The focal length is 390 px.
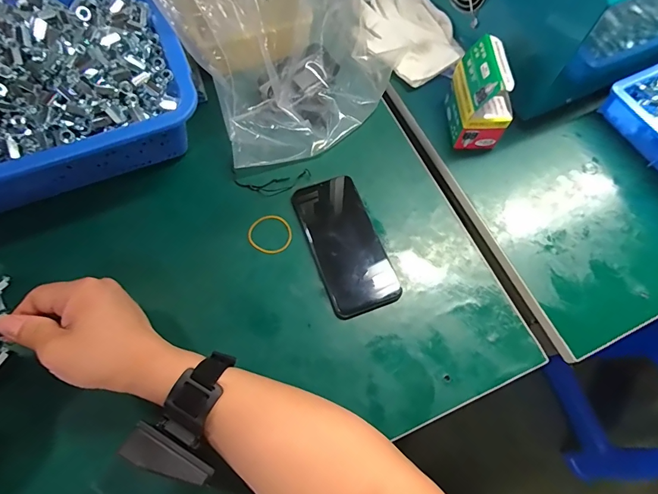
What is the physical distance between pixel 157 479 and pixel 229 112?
366mm

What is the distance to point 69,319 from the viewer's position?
30.5 cm

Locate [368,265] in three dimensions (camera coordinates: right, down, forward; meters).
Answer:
(0.042, 0.019, 0.416)

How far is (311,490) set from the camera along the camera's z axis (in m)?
0.276

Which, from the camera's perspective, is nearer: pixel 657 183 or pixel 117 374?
pixel 117 374

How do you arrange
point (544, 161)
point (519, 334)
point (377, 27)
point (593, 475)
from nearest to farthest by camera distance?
point (519, 334) → point (544, 161) → point (377, 27) → point (593, 475)

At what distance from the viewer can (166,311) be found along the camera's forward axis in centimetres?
39.4

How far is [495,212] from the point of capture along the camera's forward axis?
45.7cm

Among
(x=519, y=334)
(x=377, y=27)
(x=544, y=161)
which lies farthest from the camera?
(x=377, y=27)

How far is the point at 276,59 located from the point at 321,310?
0.294 metres

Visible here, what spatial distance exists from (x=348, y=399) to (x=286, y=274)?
13.8 centimetres

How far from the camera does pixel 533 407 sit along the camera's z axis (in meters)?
1.002

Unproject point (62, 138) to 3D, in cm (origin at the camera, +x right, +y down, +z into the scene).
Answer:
(-24.1, -9.8, 35.5)

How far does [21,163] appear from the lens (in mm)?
350

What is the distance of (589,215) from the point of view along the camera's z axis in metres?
0.458

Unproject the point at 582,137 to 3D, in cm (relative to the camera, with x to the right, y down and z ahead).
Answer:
(32.2, -13.9, 49.6)

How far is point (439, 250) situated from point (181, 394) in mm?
295

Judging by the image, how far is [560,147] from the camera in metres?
0.491

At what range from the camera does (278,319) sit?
0.390m

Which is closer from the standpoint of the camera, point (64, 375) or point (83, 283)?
point (64, 375)

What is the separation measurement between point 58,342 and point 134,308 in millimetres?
60

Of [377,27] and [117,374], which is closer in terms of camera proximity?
[117,374]

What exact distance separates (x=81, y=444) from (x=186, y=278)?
0.573 ft
